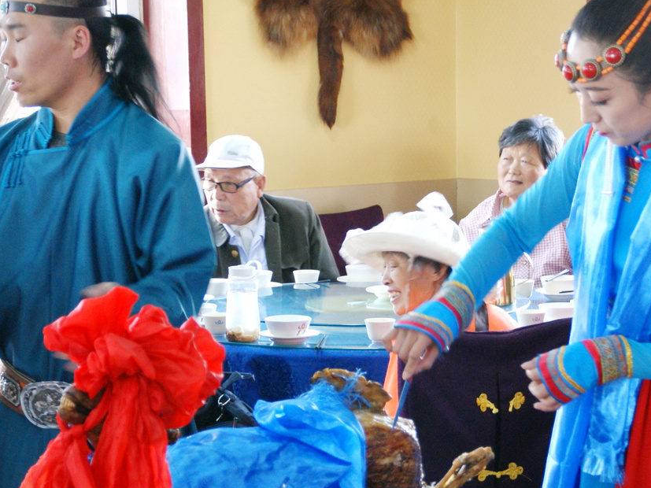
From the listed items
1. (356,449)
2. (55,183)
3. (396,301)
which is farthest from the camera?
(396,301)

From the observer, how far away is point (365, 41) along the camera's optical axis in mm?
5811

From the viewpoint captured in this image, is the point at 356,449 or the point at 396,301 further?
the point at 396,301

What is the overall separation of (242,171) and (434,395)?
5.69 ft

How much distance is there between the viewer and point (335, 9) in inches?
224

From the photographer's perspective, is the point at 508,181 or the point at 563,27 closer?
the point at 508,181

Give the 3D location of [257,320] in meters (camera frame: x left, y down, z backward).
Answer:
(0.18, 0.21, -3.22)

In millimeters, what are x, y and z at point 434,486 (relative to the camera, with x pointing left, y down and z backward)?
(-161, 361, -1776)

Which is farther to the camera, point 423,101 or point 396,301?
point 423,101

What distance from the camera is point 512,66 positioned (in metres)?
5.91

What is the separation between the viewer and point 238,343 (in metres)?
3.20

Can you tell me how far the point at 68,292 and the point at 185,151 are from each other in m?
0.31

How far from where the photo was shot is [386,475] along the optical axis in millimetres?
1703

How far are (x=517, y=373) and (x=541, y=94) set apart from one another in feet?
10.9

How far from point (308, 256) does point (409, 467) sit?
2828 mm

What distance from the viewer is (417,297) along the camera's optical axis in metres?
2.83

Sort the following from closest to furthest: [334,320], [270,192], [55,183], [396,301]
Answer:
[55,183] < [396,301] < [334,320] < [270,192]

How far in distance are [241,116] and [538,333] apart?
117 inches

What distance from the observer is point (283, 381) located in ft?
10.2

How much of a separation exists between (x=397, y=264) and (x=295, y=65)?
2.95 meters

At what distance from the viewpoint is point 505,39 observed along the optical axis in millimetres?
5931

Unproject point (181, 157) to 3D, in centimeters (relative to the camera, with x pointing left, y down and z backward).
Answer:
(25, -15, -206)

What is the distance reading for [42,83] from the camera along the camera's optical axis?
2.06m
